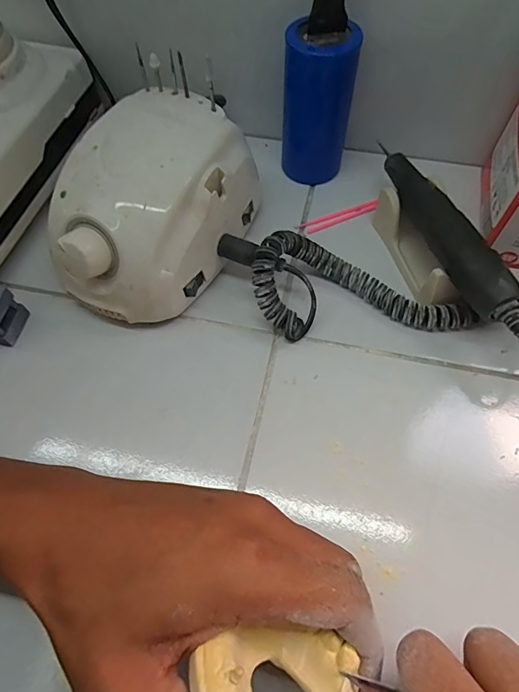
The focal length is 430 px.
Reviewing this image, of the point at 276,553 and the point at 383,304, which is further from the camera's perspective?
the point at 383,304

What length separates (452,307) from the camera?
27.7 cm

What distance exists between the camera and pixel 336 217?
335mm

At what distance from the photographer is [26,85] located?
0.973 feet

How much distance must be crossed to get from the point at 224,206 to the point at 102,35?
8.64 inches

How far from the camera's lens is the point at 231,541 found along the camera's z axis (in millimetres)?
163

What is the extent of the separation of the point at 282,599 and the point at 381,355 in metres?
0.167

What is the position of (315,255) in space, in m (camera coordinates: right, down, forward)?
(0.038, -0.061, 0.290)

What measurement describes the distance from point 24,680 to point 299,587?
0.625 feet

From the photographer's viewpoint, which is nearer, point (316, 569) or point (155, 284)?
point (316, 569)

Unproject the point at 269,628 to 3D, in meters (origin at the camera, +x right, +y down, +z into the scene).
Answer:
(0.004, 0.122, 0.184)

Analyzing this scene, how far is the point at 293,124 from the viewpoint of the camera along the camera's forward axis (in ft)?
1.030

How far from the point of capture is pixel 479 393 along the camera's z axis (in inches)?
10.49

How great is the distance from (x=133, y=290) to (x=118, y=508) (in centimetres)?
13.1

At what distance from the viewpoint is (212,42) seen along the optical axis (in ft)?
1.620

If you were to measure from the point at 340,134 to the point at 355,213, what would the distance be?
0.059m

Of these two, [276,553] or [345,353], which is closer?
[276,553]

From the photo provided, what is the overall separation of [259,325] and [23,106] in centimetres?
22.1

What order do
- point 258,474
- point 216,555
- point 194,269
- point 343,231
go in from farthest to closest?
1. point 343,231
2. point 194,269
3. point 258,474
4. point 216,555

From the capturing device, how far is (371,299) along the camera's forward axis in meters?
0.287

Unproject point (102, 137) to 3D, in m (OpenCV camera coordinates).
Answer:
(-0.096, -0.128, 0.262)

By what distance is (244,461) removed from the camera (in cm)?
25.0

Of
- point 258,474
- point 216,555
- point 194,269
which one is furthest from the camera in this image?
point 194,269
